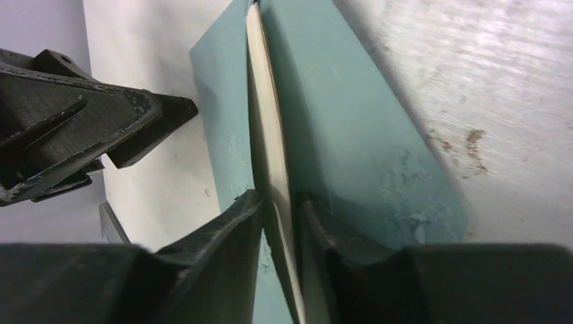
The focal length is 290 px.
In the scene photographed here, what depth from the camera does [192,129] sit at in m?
0.23

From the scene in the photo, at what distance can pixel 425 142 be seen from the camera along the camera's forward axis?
103 millimetres

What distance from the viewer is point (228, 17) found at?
17.0 cm

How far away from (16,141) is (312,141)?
5.57 inches

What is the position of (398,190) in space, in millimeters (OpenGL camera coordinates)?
(43, -11, -110)

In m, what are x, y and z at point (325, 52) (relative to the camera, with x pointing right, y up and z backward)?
(0.017, 0.046, -0.122)

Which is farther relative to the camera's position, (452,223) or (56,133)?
(56,133)

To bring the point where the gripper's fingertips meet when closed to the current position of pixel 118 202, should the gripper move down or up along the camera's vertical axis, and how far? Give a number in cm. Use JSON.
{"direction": "down", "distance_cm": 5.2}

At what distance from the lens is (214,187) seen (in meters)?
0.23

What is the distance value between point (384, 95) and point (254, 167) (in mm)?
84

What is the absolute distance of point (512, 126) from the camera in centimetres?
8.4

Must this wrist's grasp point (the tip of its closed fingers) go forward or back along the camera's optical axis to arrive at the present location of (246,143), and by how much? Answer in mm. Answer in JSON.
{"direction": "forward", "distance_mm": 29}

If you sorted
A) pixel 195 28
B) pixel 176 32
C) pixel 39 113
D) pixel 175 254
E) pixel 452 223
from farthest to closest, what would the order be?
pixel 176 32 → pixel 195 28 → pixel 39 113 → pixel 452 223 → pixel 175 254

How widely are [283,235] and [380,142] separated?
6.4 centimetres

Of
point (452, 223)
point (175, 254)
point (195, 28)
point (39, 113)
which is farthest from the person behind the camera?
point (195, 28)

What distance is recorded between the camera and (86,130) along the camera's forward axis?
146mm

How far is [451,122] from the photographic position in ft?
0.31

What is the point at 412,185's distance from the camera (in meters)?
0.11

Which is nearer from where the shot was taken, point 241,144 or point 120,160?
point 241,144

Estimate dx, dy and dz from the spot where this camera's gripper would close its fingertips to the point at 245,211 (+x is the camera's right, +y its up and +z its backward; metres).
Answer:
(-0.011, 0.000, 0.041)

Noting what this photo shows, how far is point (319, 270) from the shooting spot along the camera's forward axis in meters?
0.07

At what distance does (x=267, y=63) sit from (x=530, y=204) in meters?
0.11

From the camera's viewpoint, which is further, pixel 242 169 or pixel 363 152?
pixel 242 169

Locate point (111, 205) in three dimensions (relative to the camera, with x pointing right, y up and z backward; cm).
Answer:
(-31.7, -8.1, -53.4)

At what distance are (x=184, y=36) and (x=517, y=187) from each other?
216 mm

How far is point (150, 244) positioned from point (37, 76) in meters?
0.30

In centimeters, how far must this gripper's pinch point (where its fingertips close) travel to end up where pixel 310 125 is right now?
4.1
